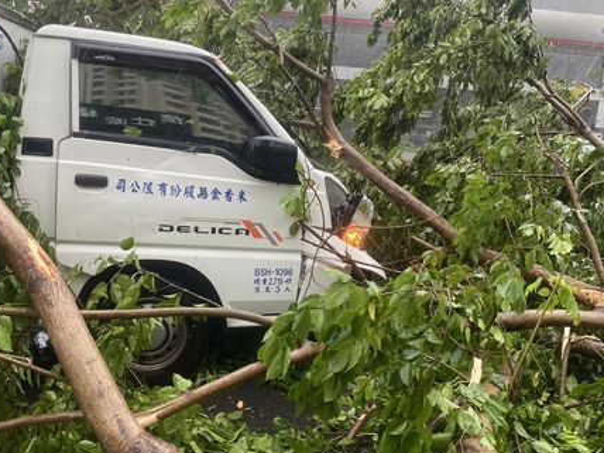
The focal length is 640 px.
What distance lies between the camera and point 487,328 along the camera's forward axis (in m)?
1.72

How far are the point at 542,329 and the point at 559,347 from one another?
0.21 meters

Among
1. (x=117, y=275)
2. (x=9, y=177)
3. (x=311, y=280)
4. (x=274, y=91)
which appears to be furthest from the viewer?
(x=274, y=91)

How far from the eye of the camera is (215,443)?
2.33 m

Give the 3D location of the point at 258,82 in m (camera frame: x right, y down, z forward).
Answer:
(-0.31, -1.02, 4.51)

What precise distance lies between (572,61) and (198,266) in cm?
1345

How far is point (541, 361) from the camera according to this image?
275 cm

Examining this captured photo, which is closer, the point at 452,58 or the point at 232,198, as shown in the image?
the point at 232,198

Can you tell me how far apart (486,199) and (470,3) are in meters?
2.07

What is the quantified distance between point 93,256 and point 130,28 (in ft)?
7.56

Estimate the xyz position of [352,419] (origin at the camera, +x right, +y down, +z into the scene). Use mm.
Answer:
(192, 748, 2498)

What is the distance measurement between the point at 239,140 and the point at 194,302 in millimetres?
929

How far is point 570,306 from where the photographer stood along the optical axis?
1.85m

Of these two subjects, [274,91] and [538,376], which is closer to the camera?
[538,376]

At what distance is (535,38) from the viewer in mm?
4097

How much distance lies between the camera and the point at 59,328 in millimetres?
1968

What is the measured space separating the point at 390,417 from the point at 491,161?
2117 millimetres

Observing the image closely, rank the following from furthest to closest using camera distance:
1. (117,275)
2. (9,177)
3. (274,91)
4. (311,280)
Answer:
(274,91)
(311,280)
(9,177)
(117,275)

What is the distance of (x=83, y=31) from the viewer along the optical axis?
327 cm

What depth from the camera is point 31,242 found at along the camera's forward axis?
2.29 m

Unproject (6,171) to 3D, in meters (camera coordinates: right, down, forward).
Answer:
(-1.42, -0.26, 3.00)

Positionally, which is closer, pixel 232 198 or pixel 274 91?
pixel 232 198

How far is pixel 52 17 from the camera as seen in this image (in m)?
4.78
